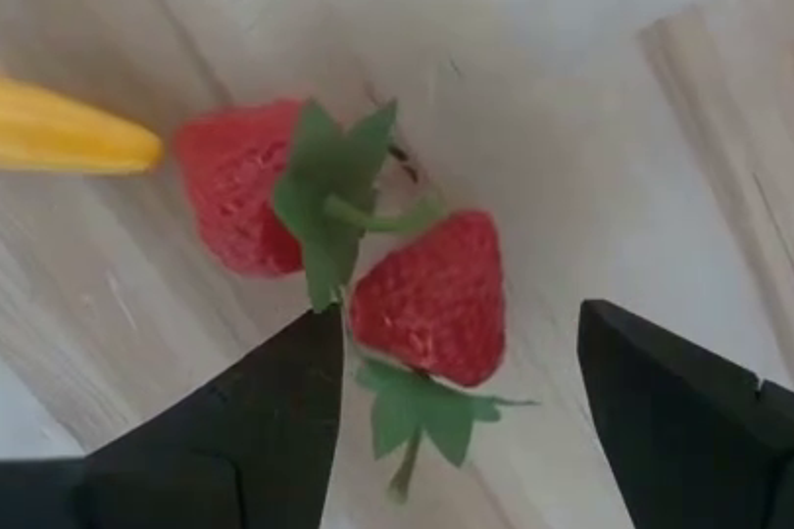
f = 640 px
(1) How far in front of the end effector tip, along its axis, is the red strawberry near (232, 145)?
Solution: 0.8 cm.
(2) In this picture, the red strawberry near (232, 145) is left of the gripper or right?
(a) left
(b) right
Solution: a
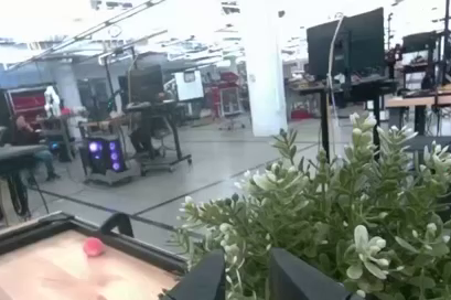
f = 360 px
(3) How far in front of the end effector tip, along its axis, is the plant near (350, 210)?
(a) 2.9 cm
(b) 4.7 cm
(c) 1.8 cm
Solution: b
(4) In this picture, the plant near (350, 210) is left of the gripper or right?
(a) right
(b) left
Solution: a
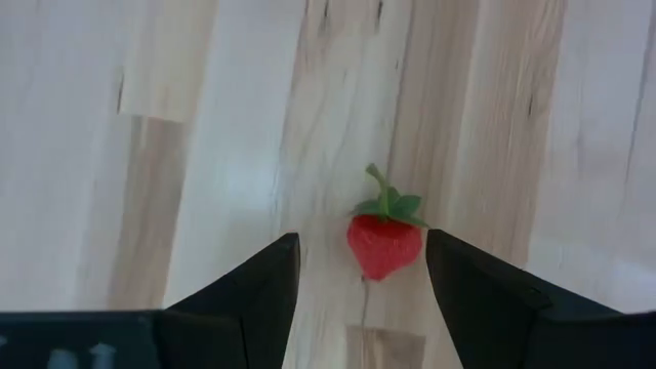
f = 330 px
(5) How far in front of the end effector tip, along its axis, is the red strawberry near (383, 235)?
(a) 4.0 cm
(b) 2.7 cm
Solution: b
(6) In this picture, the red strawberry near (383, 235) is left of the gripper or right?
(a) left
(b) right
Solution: b
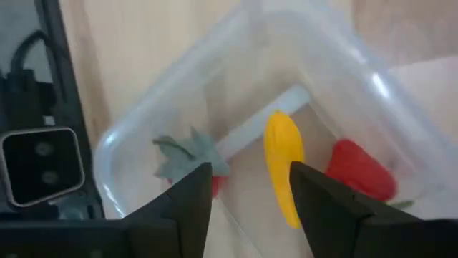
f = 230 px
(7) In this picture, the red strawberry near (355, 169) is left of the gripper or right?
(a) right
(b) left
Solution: a
